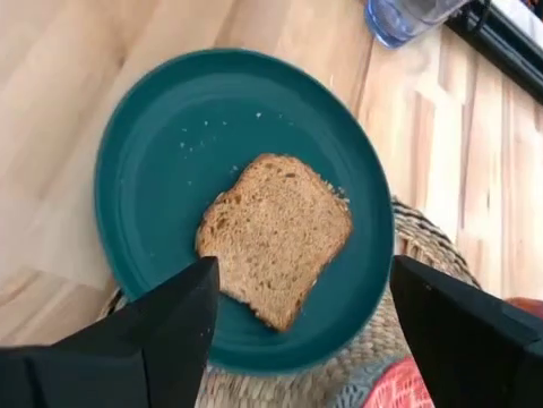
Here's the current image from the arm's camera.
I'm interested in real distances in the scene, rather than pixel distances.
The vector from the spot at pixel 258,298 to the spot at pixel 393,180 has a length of 0.175 metres.
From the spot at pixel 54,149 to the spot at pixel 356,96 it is 0.244 metres.
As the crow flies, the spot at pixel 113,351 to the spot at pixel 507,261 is 0.419 metres.
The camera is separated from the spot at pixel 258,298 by 0.218 metres.
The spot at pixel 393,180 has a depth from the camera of 0.324 metres.
